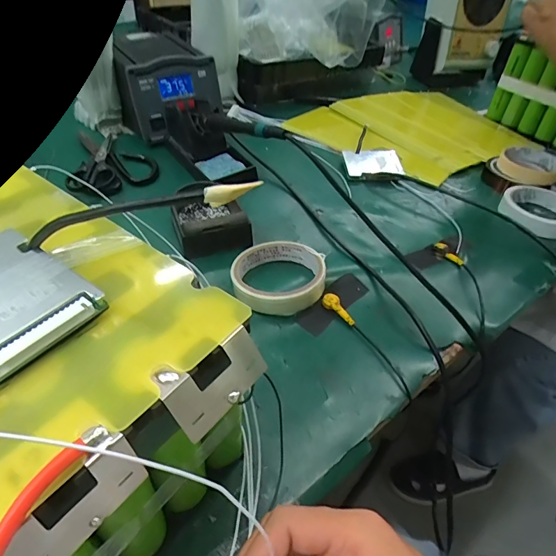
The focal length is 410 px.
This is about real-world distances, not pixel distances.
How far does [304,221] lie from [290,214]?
20 mm

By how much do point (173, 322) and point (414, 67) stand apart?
3.650 ft

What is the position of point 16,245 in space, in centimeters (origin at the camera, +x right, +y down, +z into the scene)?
(-13.2, -1.6, 20.6)

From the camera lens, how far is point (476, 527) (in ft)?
3.314

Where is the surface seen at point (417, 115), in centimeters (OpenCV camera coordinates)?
(25.6, -29.9, 75.5)

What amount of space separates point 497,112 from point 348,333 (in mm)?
745

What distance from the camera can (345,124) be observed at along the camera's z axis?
0.745m

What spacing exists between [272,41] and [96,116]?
315 mm

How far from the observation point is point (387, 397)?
328 millimetres

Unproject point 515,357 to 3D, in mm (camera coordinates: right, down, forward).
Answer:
(389, 130, 674)

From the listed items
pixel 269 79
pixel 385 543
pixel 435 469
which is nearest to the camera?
pixel 385 543

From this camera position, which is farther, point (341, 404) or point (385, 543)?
point (341, 404)

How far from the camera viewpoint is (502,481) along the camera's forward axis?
1.022m

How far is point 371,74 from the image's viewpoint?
934mm

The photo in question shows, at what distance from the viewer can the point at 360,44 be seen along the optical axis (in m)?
0.715

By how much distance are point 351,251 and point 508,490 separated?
927 mm

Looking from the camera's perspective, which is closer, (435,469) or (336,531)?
(336,531)

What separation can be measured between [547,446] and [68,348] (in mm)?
1149

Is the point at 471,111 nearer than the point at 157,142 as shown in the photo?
No

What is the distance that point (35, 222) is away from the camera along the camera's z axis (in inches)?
9.51

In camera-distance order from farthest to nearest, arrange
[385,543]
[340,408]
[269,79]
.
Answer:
[269,79] → [340,408] → [385,543]

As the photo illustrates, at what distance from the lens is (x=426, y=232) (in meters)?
0.494

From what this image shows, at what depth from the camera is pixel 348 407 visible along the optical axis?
1.050 ft
